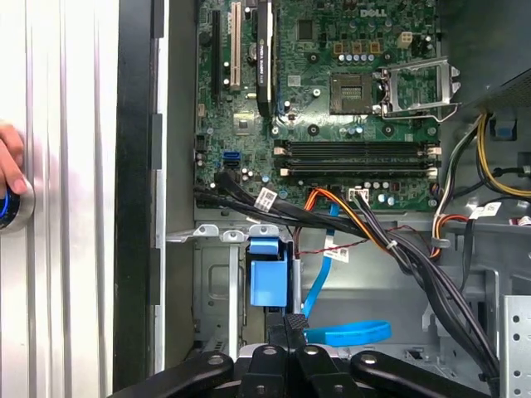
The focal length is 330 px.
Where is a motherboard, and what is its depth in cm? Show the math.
Pixel: (321, 93)
Opposite edges: (198, 100), (450, 106)
Size in the image = √((450 − 198)² + (106 − 100)²) = 252 px
Physical size ≈ 24.4 cm
Depth = focal length × physical size / size in the image = 330 × 24.4 / 252 = 32.0 cm
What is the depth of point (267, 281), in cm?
19.1
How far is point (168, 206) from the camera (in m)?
0.191
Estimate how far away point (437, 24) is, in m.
0.331
